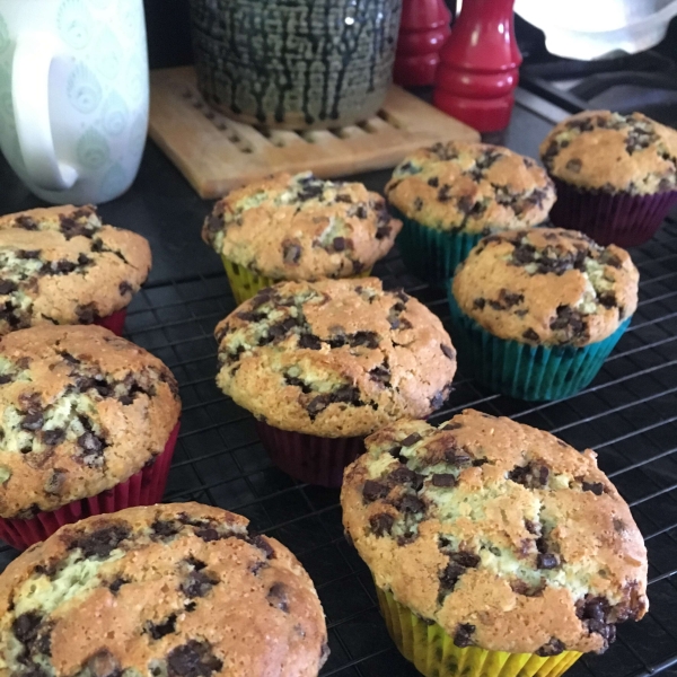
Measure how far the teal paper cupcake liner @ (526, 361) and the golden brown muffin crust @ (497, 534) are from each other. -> ~0.102 meters
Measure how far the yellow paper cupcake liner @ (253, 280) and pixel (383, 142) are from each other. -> ~0.133 meters
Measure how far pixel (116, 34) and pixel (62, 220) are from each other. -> ~0.079 meters
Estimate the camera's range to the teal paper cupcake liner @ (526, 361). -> ~0.391 meters
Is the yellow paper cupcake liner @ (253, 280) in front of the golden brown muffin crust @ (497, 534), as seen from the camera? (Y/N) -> N
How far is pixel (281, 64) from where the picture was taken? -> ~0.481 meters
